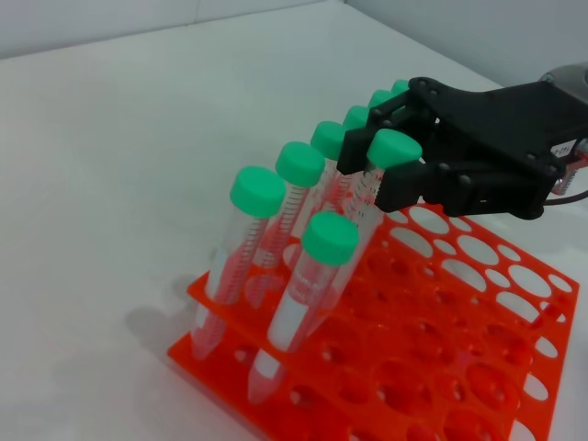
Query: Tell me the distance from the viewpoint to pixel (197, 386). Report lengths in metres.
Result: Roughly 0.278 metres from the viewpoint.
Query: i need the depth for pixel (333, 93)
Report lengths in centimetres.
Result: Roughly 62.4 centimetres from the viewpoint.
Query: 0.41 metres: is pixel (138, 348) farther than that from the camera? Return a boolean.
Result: false
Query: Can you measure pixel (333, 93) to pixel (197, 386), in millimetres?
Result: Roughly 424 millimetres in a straight line.
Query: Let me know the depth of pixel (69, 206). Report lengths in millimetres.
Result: I'd estimate 346 millimetres.
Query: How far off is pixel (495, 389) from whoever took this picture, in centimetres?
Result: Its depth is about 30.0 centimetres.
